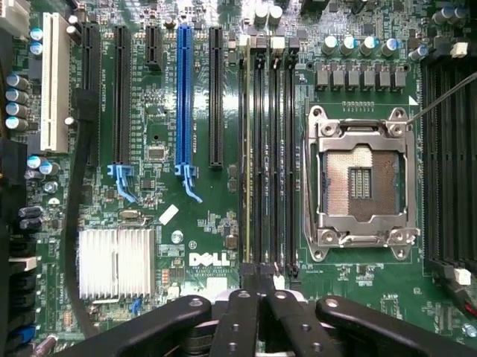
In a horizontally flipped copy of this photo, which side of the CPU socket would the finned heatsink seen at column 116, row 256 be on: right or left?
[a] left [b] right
b
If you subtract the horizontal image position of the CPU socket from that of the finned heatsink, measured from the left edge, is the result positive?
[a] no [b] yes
a
